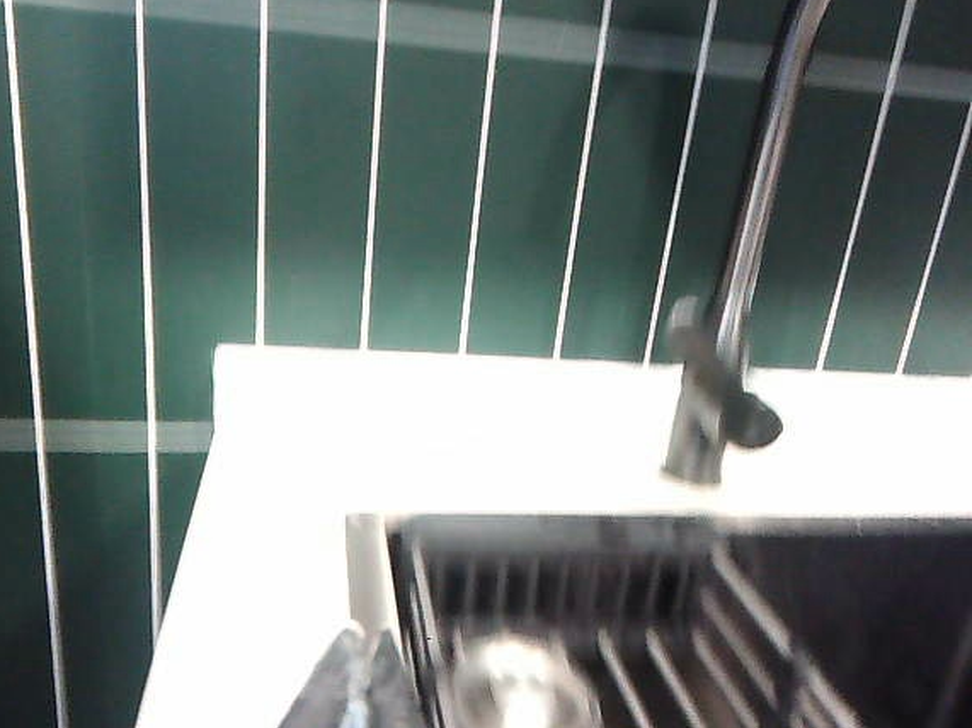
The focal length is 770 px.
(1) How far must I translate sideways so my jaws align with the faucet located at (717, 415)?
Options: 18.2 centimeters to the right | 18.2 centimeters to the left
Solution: 18.2 centimeters to the right
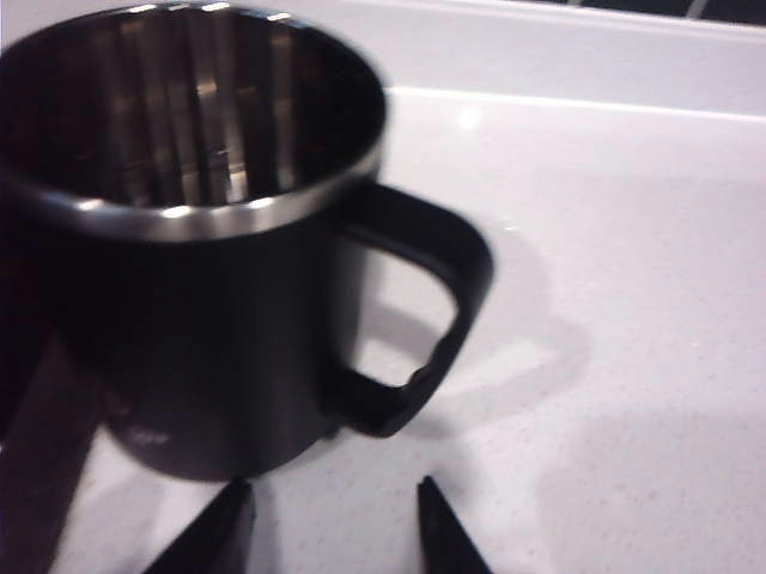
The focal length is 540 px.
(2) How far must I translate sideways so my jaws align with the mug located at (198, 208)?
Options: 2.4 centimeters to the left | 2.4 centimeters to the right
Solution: 2.4 centimeters to the left
